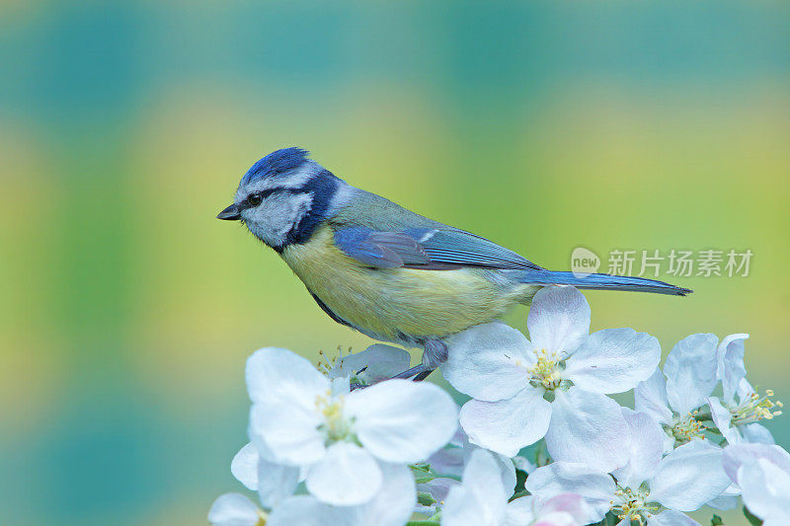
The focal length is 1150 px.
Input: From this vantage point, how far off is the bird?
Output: 27.6 centimetres
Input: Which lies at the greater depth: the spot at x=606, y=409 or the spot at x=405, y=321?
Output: the spot at x=405, y=321
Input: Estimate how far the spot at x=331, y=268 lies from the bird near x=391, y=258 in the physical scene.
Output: 1.5 centimetres
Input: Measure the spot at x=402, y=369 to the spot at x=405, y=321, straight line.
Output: 2.1 centimetres
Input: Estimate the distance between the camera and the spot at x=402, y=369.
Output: 24.6 centimetres
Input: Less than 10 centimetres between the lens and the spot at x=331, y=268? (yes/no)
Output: no
